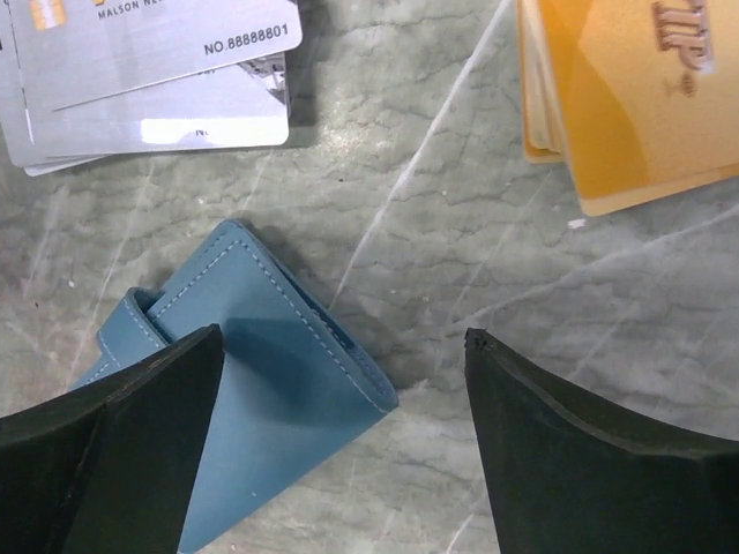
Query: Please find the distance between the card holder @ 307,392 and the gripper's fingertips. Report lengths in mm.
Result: 20 millimetres.
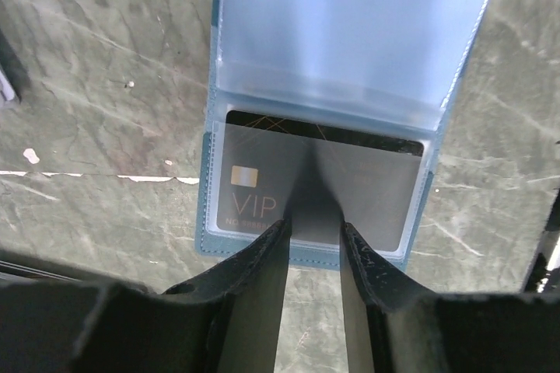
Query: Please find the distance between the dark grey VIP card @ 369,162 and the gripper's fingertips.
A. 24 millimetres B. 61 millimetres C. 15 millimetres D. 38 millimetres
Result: D
